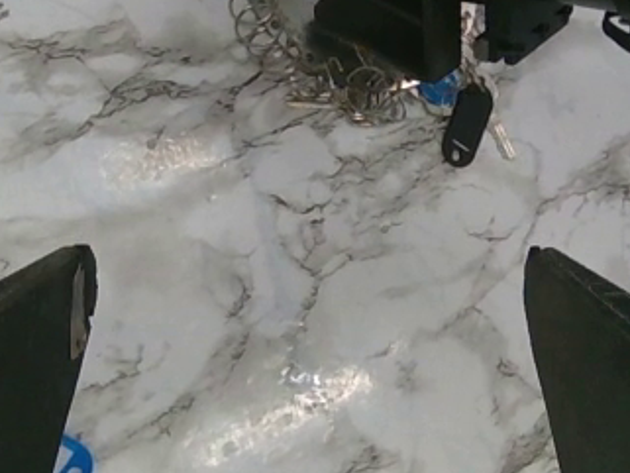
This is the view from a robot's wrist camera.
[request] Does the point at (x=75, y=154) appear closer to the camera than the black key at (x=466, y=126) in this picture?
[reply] yes
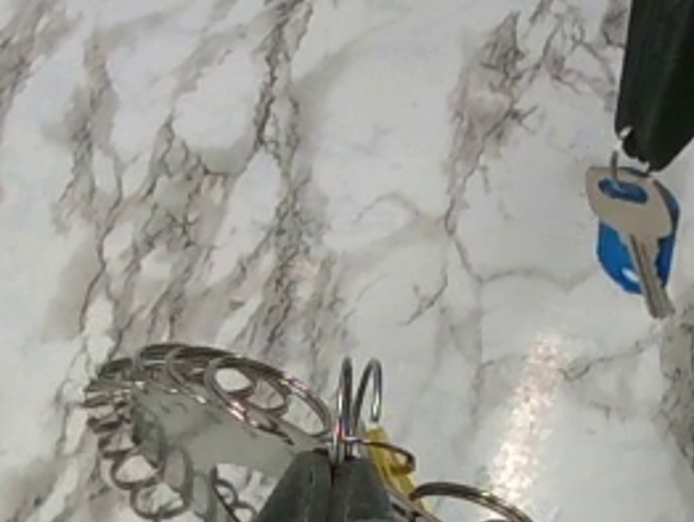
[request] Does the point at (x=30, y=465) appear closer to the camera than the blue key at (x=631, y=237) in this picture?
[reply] no
